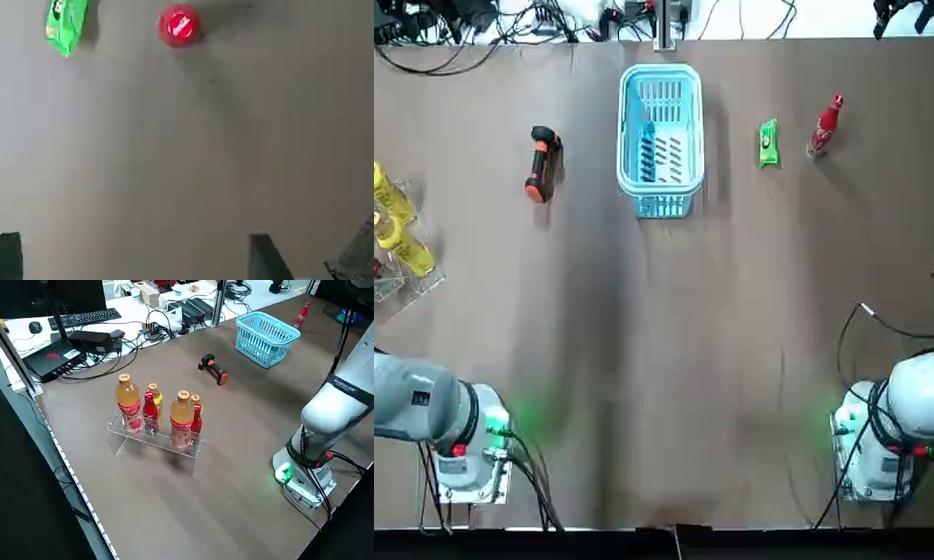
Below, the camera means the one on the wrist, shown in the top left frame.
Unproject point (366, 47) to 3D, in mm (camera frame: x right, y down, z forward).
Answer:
(257, -134, 558)

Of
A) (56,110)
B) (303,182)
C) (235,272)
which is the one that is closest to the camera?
(56,110)

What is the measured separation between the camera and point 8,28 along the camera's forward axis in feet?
1.76

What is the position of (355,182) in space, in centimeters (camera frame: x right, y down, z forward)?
(25.6, 6.3, 61.5)

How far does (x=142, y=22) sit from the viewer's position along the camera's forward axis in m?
0.54

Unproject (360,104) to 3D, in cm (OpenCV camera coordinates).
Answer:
(25.5, -5.3, 58.2)

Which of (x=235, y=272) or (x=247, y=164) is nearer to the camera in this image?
(x=247, y=164)

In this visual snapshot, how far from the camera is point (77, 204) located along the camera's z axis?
615mm

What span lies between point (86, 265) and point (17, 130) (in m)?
0.25

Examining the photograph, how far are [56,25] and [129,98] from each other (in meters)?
0.15

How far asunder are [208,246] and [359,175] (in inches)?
10.19

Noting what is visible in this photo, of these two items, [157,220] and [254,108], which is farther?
[157,220]

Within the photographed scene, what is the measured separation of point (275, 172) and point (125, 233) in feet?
0.84

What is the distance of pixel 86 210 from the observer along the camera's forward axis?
2.028 ft

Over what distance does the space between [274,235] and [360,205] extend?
0.14m

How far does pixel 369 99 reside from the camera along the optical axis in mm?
580

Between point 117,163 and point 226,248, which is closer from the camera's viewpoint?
point 117,163

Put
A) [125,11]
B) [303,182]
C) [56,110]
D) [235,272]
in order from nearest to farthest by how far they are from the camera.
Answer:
[125,11]
[56,110]
[303,182]
[235,272]

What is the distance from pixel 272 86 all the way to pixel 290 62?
4.2 cm

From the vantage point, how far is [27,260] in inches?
25.24

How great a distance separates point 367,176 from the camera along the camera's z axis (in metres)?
0.61

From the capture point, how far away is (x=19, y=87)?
561 millimetres

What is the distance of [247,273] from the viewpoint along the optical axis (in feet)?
2.15
